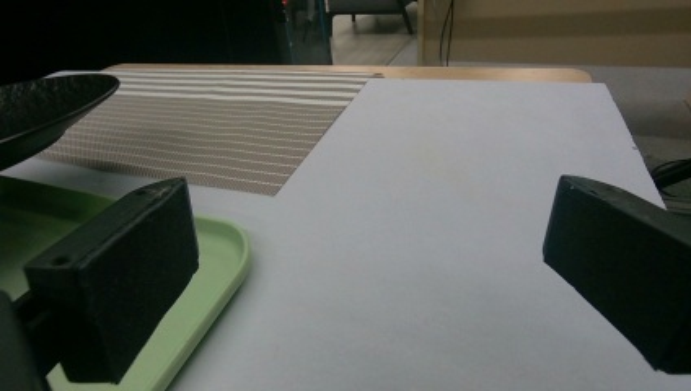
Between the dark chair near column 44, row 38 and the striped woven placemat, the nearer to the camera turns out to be the striped woven placemat.
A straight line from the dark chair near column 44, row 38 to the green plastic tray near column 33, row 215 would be 1.112m long.
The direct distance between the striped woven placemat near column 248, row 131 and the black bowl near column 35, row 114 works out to 0.163m.
